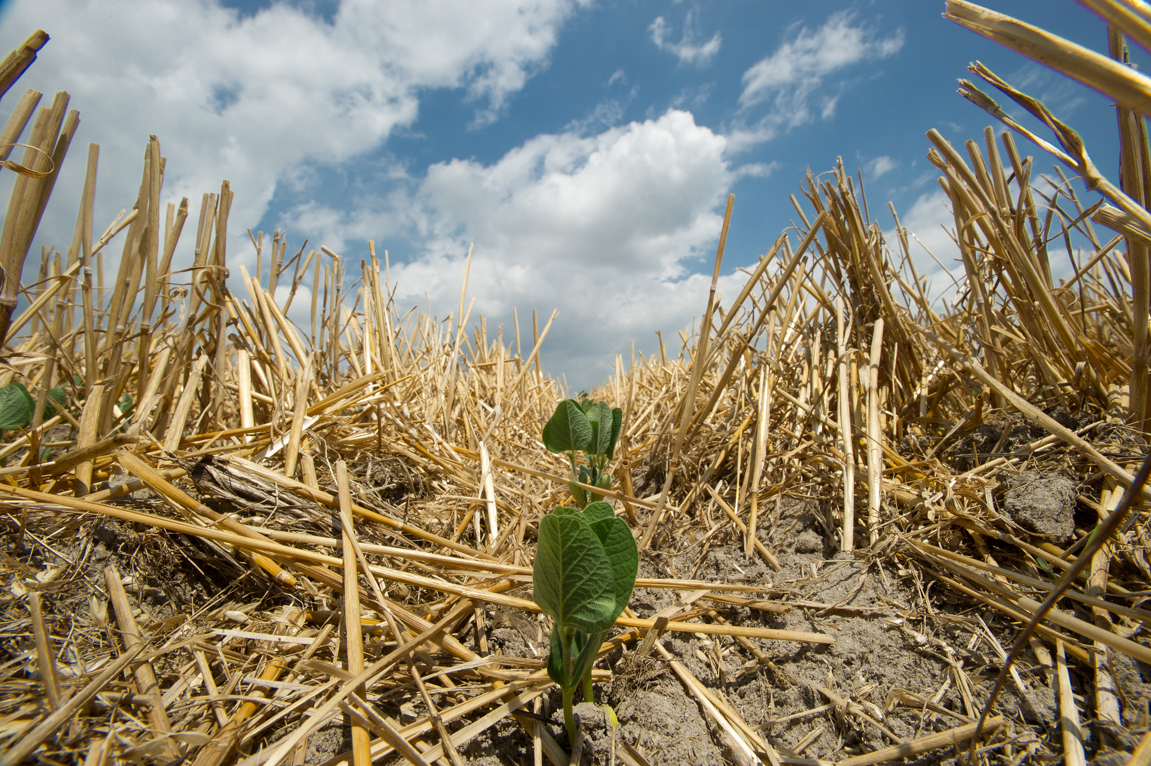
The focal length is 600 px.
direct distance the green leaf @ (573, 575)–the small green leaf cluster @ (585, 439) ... 14.5 centimeters.
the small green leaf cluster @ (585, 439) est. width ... 4.1 centimeters.
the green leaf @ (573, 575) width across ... 3.0 centimeters.
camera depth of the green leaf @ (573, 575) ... 16.8 centimeters.
